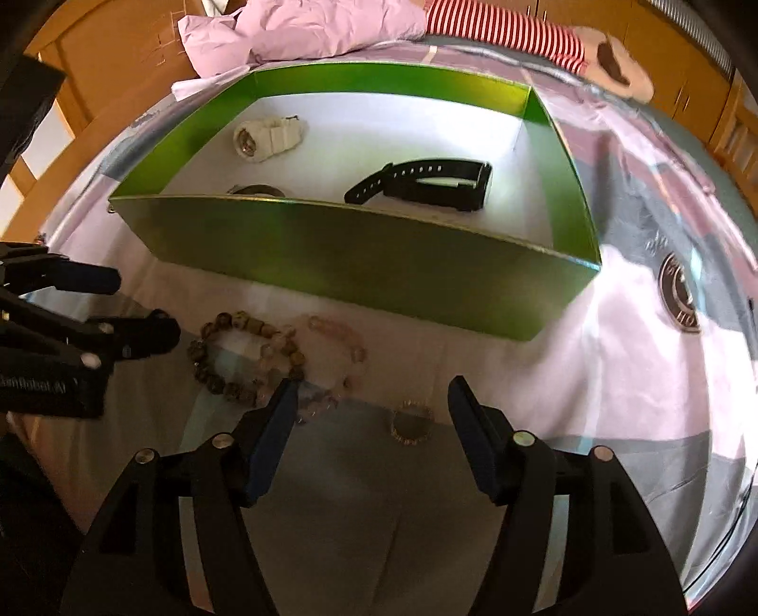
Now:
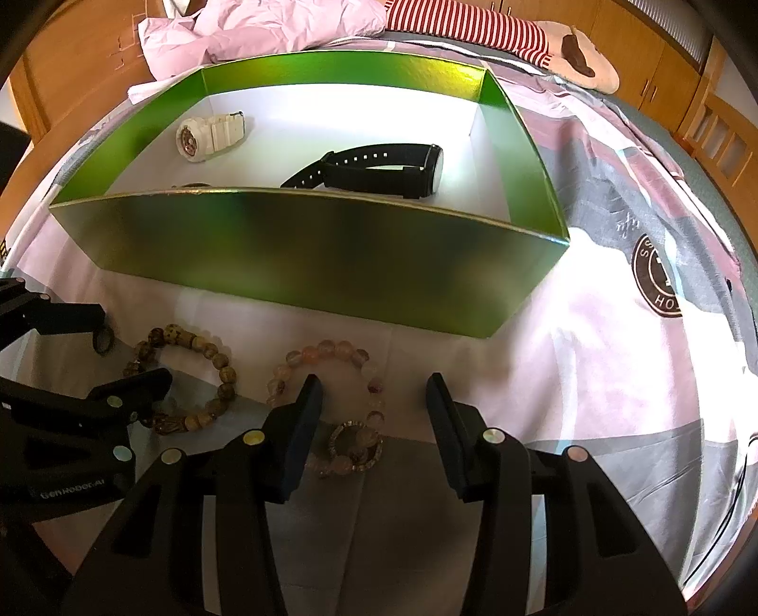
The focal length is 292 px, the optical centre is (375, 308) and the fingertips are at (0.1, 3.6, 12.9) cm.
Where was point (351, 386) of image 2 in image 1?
[403, 378]
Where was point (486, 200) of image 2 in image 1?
[530, 215]
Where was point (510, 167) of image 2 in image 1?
[552, 186]
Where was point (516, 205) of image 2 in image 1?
[557, 223]
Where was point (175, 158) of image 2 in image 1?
[233, 158]
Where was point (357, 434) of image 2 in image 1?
[409, 419]
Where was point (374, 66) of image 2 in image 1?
[424, 79]
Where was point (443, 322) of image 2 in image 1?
[488, 326]
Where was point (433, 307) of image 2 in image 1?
[479, 313]
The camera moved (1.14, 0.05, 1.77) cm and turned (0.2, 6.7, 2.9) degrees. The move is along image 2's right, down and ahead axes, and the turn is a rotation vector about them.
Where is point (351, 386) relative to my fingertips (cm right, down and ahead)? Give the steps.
Same point in image 1: (403, 378)
Lens distortion: too large to triangulate
Estimated depth: about 12.2 cm
Right of the camera = (x - centre x) * depth / focal length = (351 - 375) * 12.2 / 292 = -1.0 cm
Down from the camera = (y - centre y) * depth / focal length = (386 - 308) * 12.2 / 292 = 3.3 cm
Offset = (right, down, depth) - fingertips = (-1.0, 3.3, 12.2) - (0.1, 3.6, 12.9) = (-1.1, -0.3, -0.7) cm
Would closing now pinch that exact spot? yes
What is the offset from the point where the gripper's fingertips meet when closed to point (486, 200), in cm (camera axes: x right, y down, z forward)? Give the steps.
Same point in image 1: (530, 215)
Lens distortion: too large to triangulate
Estimated depth: about 16.4 cm
Right of the camera: about 7.0 cm
Down from the camera: about -6.7 cm
Offset = (right, down, depth) - fingertips = (7.0, -6.7, 16.4) - (0.1, 3.6, 12.9) = (6.9, -10.3, 3.5) cm
Would closing now pinch that exact spot? no
